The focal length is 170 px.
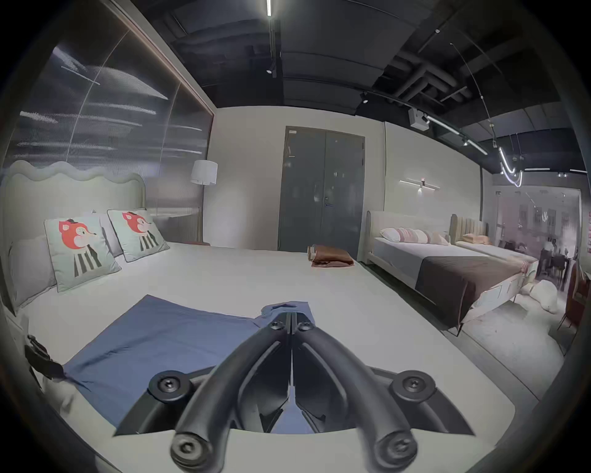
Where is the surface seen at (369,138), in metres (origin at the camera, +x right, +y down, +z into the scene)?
(1.395, -1.882, 2.794)

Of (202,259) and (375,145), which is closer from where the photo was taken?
(202,259)

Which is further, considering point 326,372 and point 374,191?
point 374,191

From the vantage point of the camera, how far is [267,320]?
0.471 meters

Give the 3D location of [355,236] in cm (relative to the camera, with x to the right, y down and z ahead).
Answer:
(110.8, -2.5, 309.4)

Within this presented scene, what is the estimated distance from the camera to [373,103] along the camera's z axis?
2.693 meters

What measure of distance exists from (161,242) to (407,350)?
151.9 centimetres

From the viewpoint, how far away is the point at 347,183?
292.8 centimetres

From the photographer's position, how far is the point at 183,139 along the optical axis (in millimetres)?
1915

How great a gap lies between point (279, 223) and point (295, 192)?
59.7 centimetres

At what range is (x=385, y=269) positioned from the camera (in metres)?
2.266

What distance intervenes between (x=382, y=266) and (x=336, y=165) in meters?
1.860

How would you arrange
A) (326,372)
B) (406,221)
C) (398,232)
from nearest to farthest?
(326,372) → (398,232) → (406,221)

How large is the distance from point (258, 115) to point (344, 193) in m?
2.137

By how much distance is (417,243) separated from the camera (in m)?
2.462

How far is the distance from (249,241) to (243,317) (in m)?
2.574

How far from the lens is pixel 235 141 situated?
8.883ft

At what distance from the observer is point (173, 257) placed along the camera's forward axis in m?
0.956

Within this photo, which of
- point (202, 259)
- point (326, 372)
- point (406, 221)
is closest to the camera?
point (326, 372)

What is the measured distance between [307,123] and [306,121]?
0.137 feet

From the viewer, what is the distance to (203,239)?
2.910m

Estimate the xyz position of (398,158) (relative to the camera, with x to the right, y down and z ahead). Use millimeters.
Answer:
(2040, -1572, 2862)

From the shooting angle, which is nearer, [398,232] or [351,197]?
[398,232]
